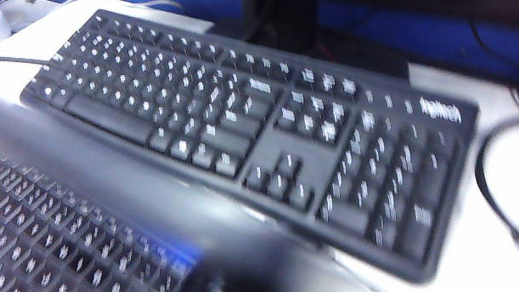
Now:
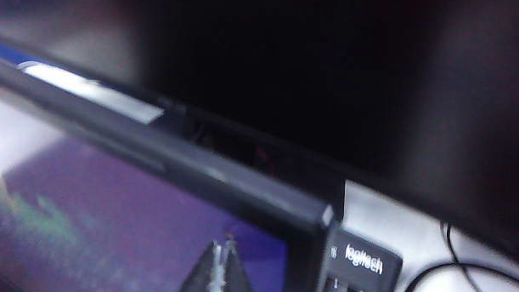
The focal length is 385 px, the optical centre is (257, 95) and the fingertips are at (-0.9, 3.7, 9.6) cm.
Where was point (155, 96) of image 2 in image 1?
out of view
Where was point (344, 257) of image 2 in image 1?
[421, 112]
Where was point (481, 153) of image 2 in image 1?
out of view
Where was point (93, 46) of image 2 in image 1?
out of view
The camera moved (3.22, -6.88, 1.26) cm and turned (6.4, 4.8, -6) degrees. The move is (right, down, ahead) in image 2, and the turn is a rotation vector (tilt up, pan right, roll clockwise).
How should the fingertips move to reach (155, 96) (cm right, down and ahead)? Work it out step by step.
Match in image 1: out of view, so can't triangulate
Depth ≈ 30.6 cm
Right of the camera = (x - centre x) * depth / focal length = (155 - 257) * 30.6 / 385 = -8.1 cm
Down from the camera = (y - centre y) * depth / focal length = (96 - 95) * 30.6 / 385 = 0.1 cm
From the fingertips = (right, down, depth) - fingertips = (-8.1, 0.1, 30.6) - (-0.9, 3.7, 9.6) = (-7.2, -3.6, 21.0) cm
Between the fingers? no
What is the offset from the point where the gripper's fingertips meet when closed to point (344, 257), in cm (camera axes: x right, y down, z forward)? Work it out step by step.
Match in image 1: (421, 112)
Lens distortion: small
Corrected for the turn = (421, 112) rotated by (-6.4, -4.8, 6) degrees = (381, 169)
Disparity in y = 169 - 257 = -88 px
Pixels from centre = 169 - 95 = 74 px
Depth = (focal length * move down - pixels from centre * move ahead) / disparity = (385 * (-6.88) - 74 * 1.26) / (-88) = (-2648.8 - 93.24) / (-88) = -2742.04 / (-88) = 31.2 cm
Right of the camera ≈ 7.0 cm
Down from the camera ≈ 12.9 cm
From the fingertips = (right, down, depth) - fingertips = (7.0, 12.9, 31.2) - (-0.9, 3.7, 9.6) = (7.9, 9.2, 21.6) cm
Between the fingers? no
